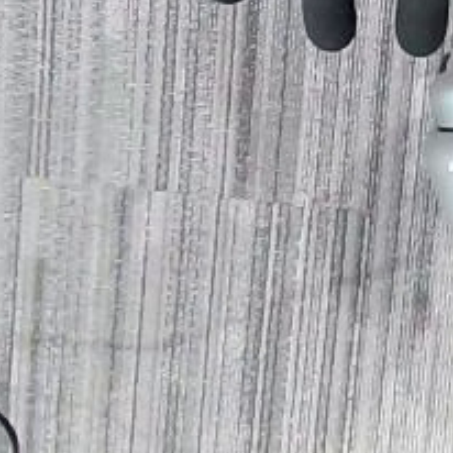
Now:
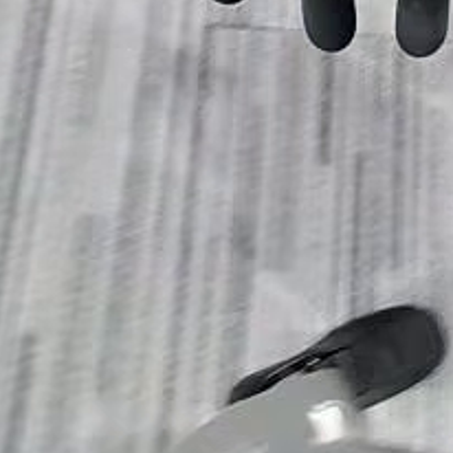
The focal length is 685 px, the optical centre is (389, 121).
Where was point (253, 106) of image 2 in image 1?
out of view
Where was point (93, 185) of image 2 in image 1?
out of view
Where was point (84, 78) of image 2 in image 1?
out of view
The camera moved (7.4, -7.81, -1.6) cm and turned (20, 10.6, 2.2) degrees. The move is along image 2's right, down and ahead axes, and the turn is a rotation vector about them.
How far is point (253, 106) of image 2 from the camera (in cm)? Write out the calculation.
Match in image 1: out of view, so can't triangulate
Depth by eye ≈ 62.3 cm
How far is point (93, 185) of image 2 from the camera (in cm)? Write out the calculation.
Match in image 1: out of view, so can't triangulate
Depth by eye ≈ 59.3 cm
